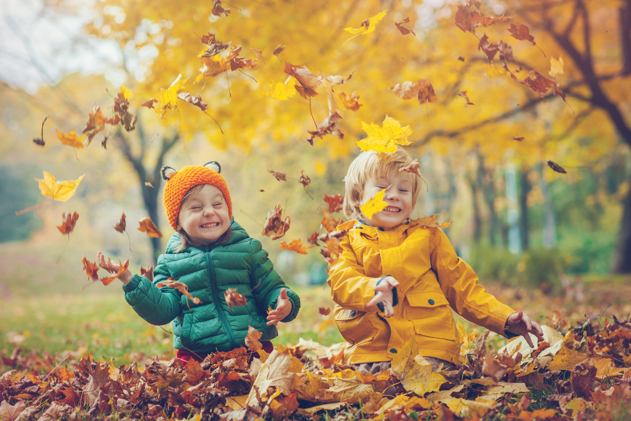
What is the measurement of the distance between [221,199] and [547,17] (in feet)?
23.3

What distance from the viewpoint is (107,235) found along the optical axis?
3052 cm

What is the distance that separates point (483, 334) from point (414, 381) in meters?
0.86

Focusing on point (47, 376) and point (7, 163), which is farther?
point (7, 163)

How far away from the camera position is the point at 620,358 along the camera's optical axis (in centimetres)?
224

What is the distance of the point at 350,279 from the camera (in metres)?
2.01

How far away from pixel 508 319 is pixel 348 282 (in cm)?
79

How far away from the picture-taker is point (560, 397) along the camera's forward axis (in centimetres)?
178

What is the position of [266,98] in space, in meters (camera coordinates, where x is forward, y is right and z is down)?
(7.03, -0.78, -1.79)

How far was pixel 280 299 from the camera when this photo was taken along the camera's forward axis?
210 cm

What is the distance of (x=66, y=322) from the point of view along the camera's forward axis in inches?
256

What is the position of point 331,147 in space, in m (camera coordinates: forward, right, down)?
(8.53, 0.31, -1.23)

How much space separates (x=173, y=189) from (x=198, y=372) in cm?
92

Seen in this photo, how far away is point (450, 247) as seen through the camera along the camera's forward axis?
2.26m

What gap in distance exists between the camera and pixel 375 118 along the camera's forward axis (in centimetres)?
766

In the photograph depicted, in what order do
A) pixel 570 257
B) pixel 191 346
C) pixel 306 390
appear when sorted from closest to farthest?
pixel 306 390, pixel 191 346, pixel 570 257

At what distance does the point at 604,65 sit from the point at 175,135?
9.99 metres

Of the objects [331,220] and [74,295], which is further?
[74,295]

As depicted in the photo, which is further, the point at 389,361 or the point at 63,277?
the point at 63,277

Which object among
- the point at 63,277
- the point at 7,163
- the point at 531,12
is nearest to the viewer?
the point at 531,12

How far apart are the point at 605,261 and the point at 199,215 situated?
2322 cm

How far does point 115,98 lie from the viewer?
2096 millimetres

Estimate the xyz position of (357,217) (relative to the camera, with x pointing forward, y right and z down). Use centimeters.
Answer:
(242, 23, 4)
